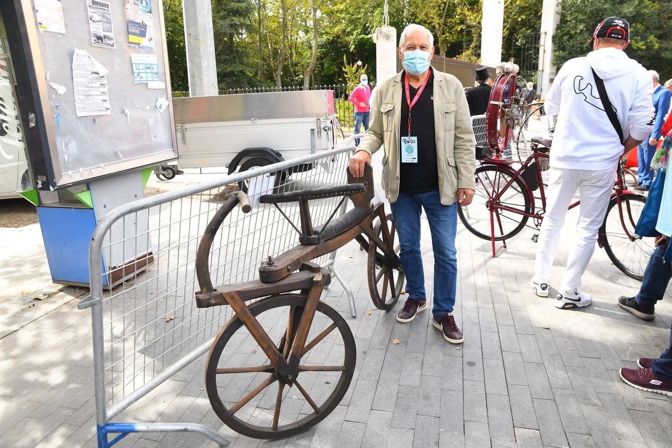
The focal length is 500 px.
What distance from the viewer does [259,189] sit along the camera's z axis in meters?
2.82

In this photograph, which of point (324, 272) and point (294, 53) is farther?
point (294, 53)

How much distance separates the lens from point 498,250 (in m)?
5.35

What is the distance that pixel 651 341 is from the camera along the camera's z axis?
348 centimetres

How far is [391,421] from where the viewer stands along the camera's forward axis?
2717mm

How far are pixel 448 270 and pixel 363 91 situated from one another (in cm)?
1207

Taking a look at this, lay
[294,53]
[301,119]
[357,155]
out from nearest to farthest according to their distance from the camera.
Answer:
[357,155] < [301,119] < [294,53]

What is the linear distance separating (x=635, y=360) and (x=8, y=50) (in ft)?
15.9

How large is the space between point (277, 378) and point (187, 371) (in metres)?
1.01

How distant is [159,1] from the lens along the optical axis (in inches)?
188

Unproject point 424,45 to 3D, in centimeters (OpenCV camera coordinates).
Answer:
(57, -115, 321)

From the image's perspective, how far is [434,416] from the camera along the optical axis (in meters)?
2.75

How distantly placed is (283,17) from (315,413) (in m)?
28.7

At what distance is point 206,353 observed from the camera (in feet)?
11.1

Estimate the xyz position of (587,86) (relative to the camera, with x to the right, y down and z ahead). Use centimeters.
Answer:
(180, -99, 357)

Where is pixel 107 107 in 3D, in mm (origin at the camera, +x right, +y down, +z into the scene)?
(-1933, -982, 4211)

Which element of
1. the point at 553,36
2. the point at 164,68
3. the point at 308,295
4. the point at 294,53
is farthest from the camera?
the point at 294,53

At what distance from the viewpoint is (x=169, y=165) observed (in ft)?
31.3

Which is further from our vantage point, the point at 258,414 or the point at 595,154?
the point at 595,154

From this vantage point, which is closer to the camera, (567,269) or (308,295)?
(308,295)

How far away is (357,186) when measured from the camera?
278cm

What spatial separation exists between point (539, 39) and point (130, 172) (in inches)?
1181

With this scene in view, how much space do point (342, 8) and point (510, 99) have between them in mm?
24123
